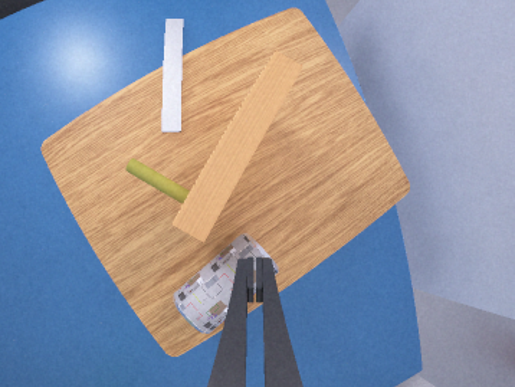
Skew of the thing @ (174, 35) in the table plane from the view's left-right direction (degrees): 87
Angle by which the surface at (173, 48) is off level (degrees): 0
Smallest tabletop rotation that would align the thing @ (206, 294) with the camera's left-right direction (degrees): 41
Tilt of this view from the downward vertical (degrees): 12
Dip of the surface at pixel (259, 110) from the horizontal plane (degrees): 0
